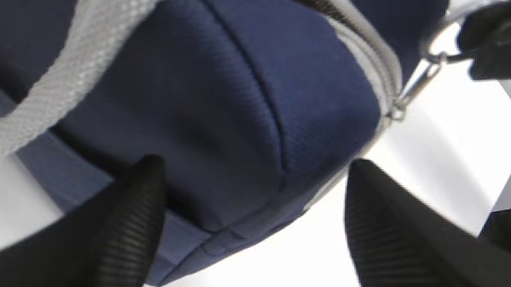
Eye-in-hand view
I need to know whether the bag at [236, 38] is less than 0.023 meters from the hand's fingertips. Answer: No.
